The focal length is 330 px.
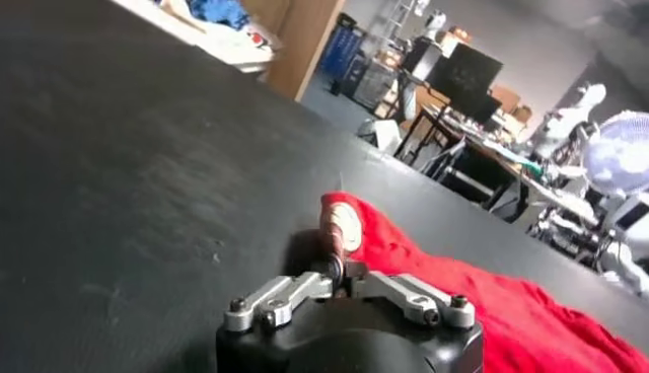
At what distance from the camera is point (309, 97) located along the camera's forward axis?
15.758ft

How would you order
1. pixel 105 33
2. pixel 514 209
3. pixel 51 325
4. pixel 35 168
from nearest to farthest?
pixel 51 325 < pixel 35 168 < pixel 105 33 < pixel 514 209

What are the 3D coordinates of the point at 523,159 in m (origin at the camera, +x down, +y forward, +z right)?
(-0.157, 1.869, 1.124)

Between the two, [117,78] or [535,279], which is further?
[535,279]

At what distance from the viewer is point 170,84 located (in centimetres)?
39.4

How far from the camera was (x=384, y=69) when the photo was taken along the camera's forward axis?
6.03m

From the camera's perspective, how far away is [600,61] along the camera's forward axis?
644.5 cm

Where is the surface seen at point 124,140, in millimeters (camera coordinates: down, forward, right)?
(-36, 252, -152)

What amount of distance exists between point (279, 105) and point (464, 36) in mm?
7624

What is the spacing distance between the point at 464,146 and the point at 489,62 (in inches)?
20.72

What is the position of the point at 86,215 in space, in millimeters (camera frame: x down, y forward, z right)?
(15, 179, -129)

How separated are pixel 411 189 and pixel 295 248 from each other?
312mm

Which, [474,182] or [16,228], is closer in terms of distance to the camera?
[16,228]

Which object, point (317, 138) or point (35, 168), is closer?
point (35, 168)

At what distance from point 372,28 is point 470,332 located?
8079mm

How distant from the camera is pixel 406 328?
0.15 metres

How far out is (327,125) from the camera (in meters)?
0.58

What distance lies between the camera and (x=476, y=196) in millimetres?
3994

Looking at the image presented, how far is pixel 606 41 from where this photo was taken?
609.1 cm

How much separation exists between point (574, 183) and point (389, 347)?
6.345 feet

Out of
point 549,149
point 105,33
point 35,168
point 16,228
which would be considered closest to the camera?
point 16,228

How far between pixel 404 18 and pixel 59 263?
8058 millimetres

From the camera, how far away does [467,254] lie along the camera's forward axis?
0.41 m
